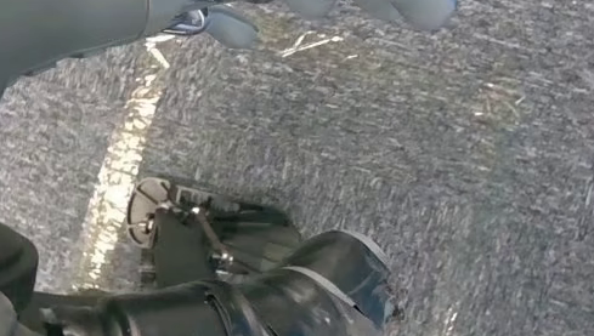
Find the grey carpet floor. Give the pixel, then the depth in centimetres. 548,158, 22.1cm
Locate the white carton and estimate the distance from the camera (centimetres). I can't answer that: there isn't a white carton in the photo.
